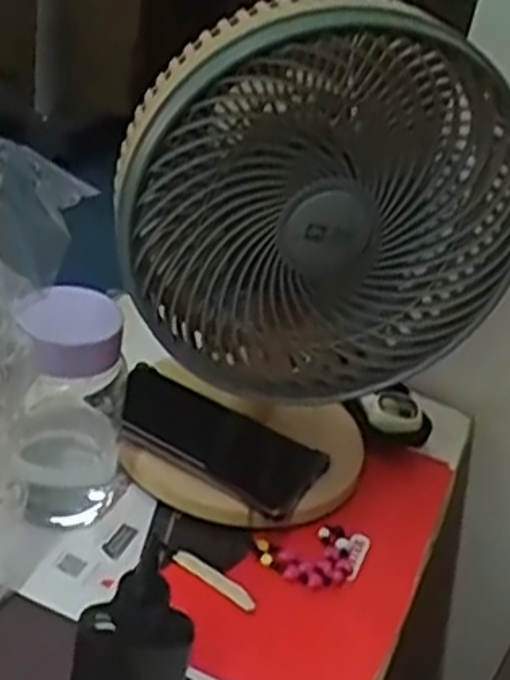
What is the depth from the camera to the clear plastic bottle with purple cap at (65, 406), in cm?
60.6
